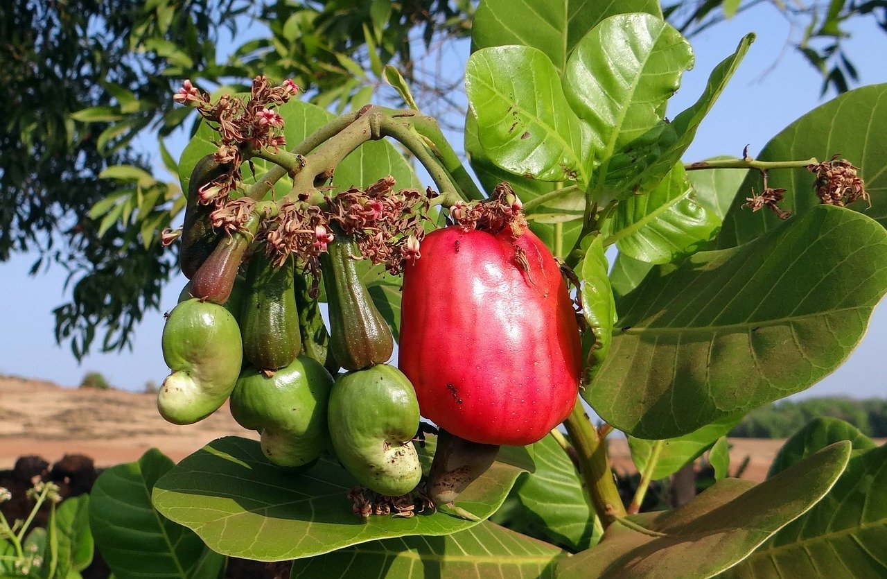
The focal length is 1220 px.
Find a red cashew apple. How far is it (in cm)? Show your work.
Pixel: (488, 335)
Opposite edges: (460, 228), (519, 443)
Apparent size = √((519 − 460)² + (443 − 228)²) = 223 px
Physical size ≈ 6.7 cm
Distance = focal length × physical size / apparent size = 1220 × 6.7 / 223 = 36.7 cm
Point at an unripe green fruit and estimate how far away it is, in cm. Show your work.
Pixel: (352, 310)
Opposite edges: (336, 237), (368, 367)
Apparent size = √((368 − 336)² + (367 − 237)²) = 134 px
Physical size ≈ 3.9 cm
Distance = focal length × physical size / apparent size = 1220 × 3.9 / 134 = 35.5 cm
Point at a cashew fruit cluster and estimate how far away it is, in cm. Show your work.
Pixel: (374, 404)
Opposite edges: (165, 329), (580, 365)
Apparent size = √((580 − 165)² + (365 − 329)²) = 417 px
Physical size ≈ 12.3 cm
Distance = focal length × physical size / apparent size = 1220 × 12.3 / 417 = 36.0 cm
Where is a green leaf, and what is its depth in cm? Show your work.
Pixel: (303, 503)
Opposite edges: (154, 500), (502, 500)
Apparent size = 502 − 154 = 348 px
Physical size ≈ 11.1 cm
Distance = focal length × physical size / apparent size = 1220 × 11.1 / 348 = 38.9 cm
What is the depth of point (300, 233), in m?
0.345
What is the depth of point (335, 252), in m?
0.359
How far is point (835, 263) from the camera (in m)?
0.373
